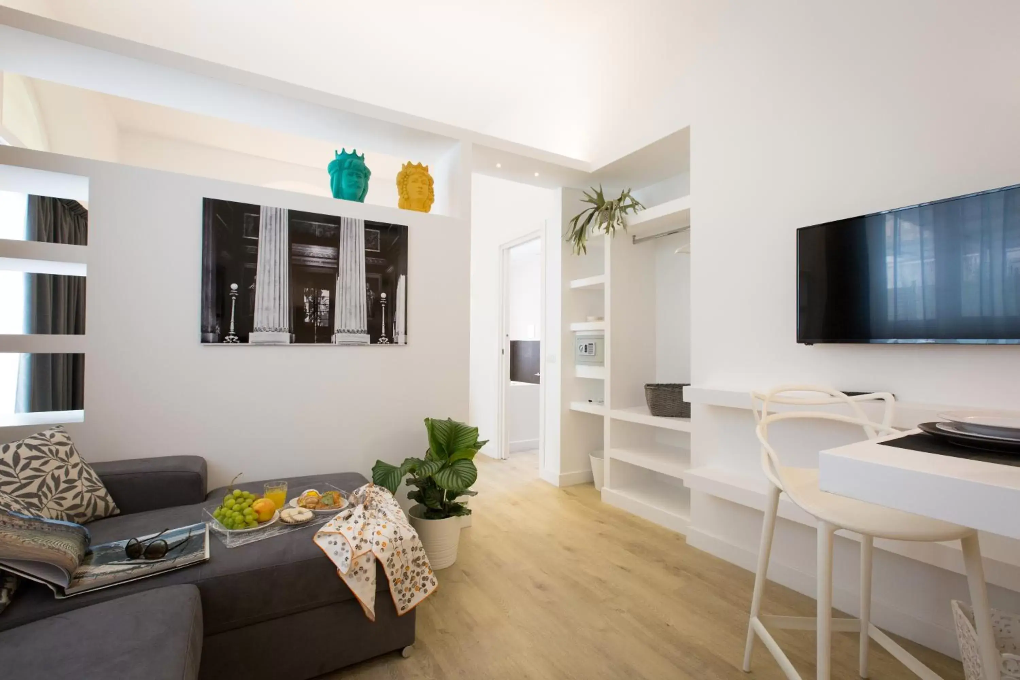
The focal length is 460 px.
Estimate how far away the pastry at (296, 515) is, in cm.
179.8
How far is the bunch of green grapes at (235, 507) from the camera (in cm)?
171.4
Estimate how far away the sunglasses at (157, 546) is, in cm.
146.9
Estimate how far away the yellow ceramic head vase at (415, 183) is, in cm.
303.9
